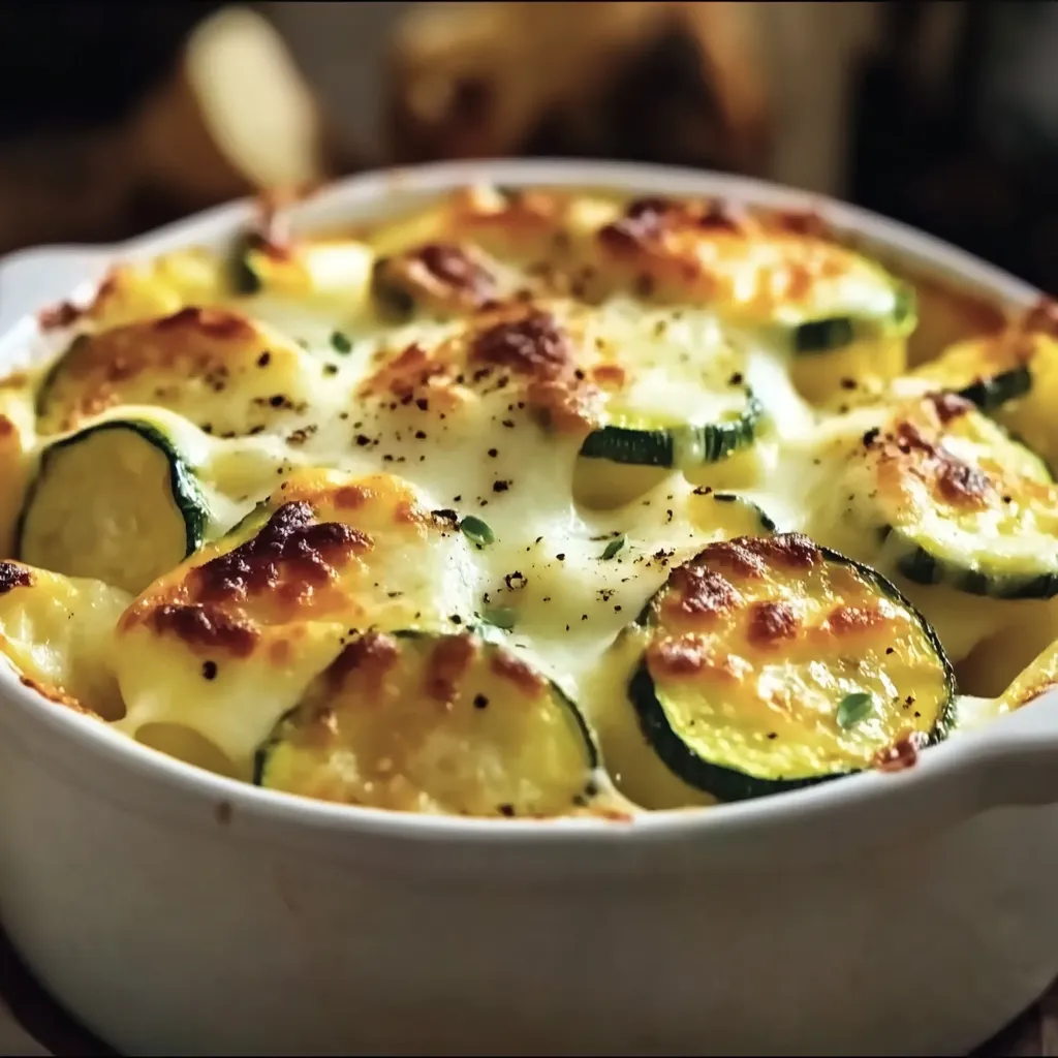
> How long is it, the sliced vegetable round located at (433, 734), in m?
It measures roughly 0.047m.
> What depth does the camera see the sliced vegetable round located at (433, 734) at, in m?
Approximately 0.348m.
